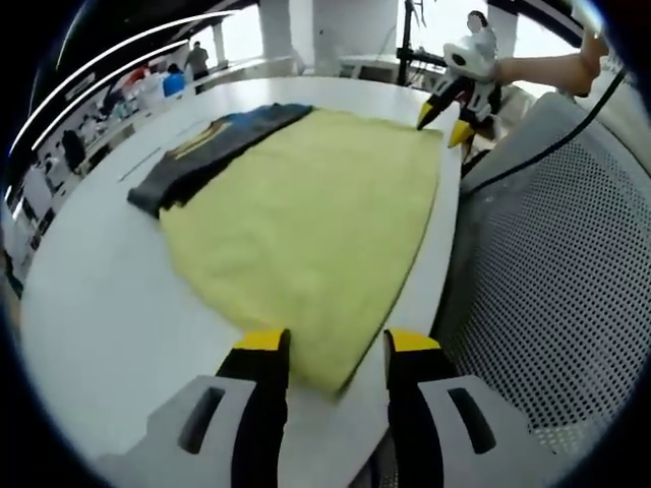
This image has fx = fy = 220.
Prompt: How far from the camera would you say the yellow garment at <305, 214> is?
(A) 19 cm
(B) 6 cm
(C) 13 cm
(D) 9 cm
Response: A

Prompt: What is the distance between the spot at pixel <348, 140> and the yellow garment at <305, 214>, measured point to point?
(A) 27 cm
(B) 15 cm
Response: B

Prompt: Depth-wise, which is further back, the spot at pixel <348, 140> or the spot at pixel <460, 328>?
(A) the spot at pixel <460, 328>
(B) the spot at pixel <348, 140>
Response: B

